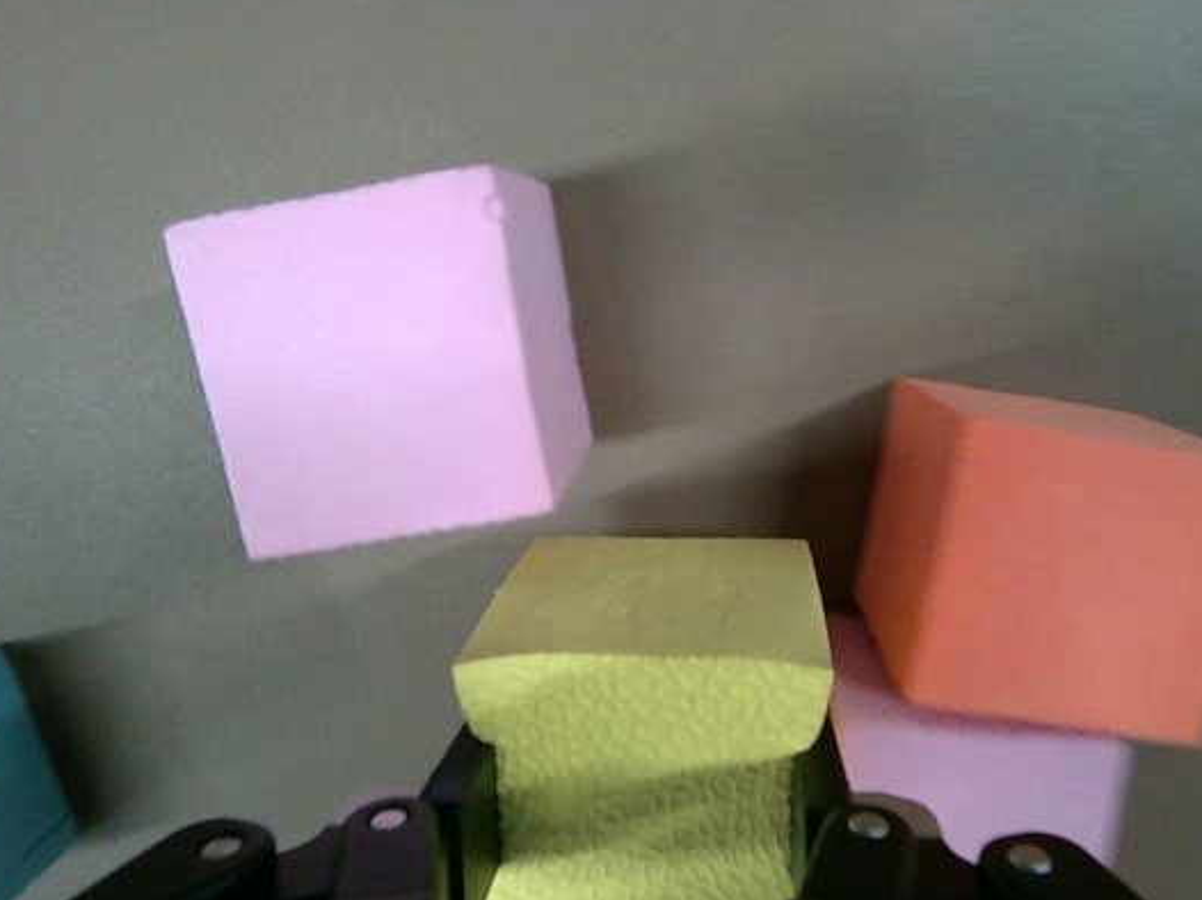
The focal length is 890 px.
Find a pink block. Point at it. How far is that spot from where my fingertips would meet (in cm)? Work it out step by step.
Where the fingertips would meet: pixel (650, 774), depth ≈ 16.4 cm
Pink block: pixel (382, 327), depth ≈ 15.8 cm
Ahead = object depth − fingertip depth = 15.8 − 16.4 = -0.6 cm
Right of the fingertips ≈ -4.8 cm
Down from the fingertips ≈ -8.2 cm
Straight-line distance = √(ahead² + right² + down²) = √((-0.6)² + (-4.8)² + (-8.2)²) = 9.5 cm
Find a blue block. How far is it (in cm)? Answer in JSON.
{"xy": [21, 823], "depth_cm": 22.7}
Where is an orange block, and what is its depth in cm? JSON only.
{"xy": [1061, 556], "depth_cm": 17.2}
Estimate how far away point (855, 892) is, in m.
0.10
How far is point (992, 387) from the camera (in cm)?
22.4
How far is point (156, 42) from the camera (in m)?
0.20
